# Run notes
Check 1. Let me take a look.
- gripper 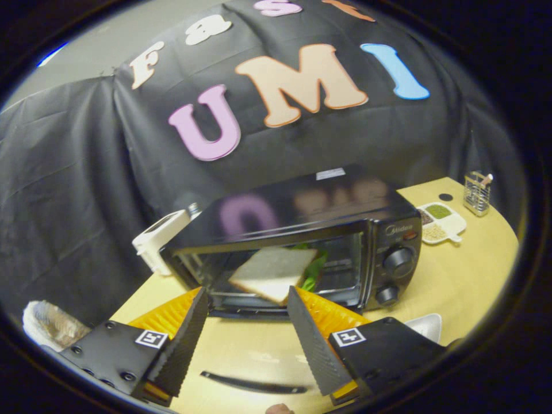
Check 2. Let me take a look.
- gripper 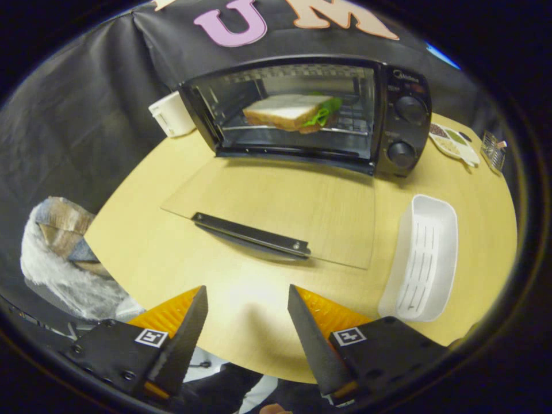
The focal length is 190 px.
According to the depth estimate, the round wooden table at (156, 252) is 276 millimeters from the camera.
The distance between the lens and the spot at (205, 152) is 417 millimeters.
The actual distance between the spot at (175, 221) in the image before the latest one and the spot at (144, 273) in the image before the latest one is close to 398 millimeters.
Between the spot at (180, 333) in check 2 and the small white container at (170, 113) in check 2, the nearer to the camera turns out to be the spot at (180, 333) in check 2.
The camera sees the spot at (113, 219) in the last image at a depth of 363 millimeters.
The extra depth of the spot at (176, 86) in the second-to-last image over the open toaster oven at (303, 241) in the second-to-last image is 373 millimeters.
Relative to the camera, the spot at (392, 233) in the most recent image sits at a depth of 213 millimeters.
